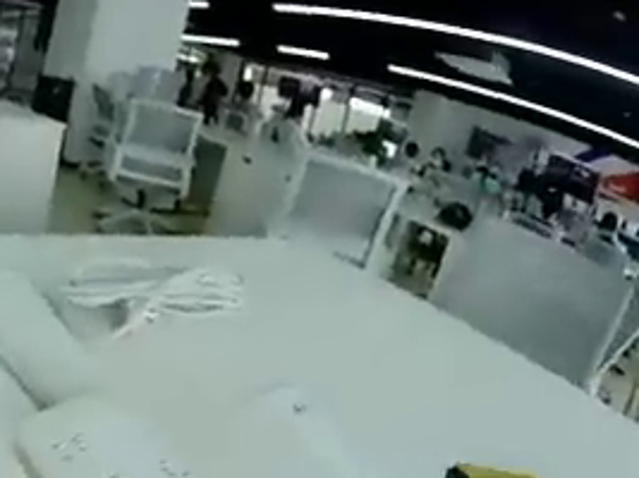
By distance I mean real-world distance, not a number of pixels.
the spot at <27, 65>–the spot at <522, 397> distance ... 5.97 metres
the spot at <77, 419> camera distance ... 0.30 metres
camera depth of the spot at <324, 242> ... 2.11 metres
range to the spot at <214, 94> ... 5.08 metres
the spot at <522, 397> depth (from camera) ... 0.69 metres
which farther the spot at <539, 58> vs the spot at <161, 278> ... the spot at <539, 58>
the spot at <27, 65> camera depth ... 4.89 metres
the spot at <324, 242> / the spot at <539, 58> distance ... 3.51 metres
